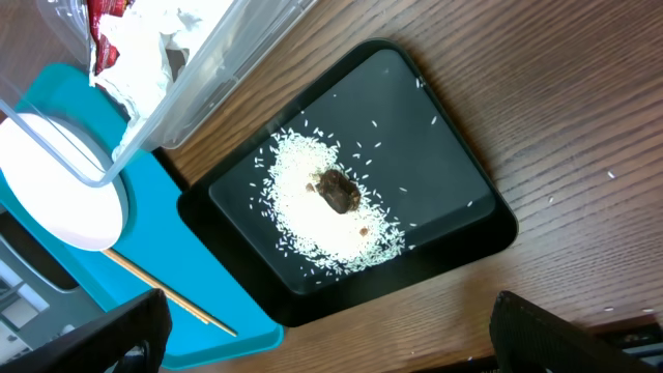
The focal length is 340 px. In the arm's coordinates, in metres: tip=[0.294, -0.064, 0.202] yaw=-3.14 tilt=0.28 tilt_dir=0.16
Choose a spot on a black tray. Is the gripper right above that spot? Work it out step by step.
Black tray: pixel (371, 88)
Where the gripper would land: (400, 117)
Error right in the image: about -0.026 m
Error up in the image: about 0.021 m
Image right, in the arm's axes = (cos(yaw), sin(yaw)) = (cos(-3.14), sin(-3.14)) = (-1.000, -0.002)
Image up, in the arm's axes = (-sin(yaw), cos(yaw)) = (0.002, -1.000)
Move = error right * image right + error up * image up = -0.026 * (-1.000, -0.002) + 0.021 * (0.002, -1.000) = (0.026, -0.021) m
Goal = tip + move = (0.294, -0.064) + (0.026, -0.021) = (0.320, -0.085) m
Length of the move = sqrt(0.026^2 + (-0.021)^2) = 0.033 m
Lined up (within 0.02 m)? 0.033 >= 0.02, so no
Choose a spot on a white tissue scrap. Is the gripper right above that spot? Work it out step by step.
White tissue scrap: pixel (162, 25)
Where the gripper would land: (400, 117)
Error right in the image: about -0.186 m
Error up in the image: about 0.066 m
Image right, in the arm's axes = (cos(yaw), sin(yaw)) = (cos(-3.14), sin(-3.14)) = (-1.000, -0.002)
Image up, in the arm's axes = (-sin(yaw), cos(yaw)) = (0.002, -1.000)
Move = error right * image right + error up * image up = -0.186 * (-1.000, -0.002) + 0.066 * (0.002, -1.000) = (0.186, -0.066) m
Goal = tip + move = (0.294, -0.064) + (0.186, -0.066) = (0.480, -0.130) m
Length of the move = sqrt(0.186^2 + (-0.066)^2) = 0.197 m
Lined up (within 0.02 m)? 0.197 >= 0.02, so no
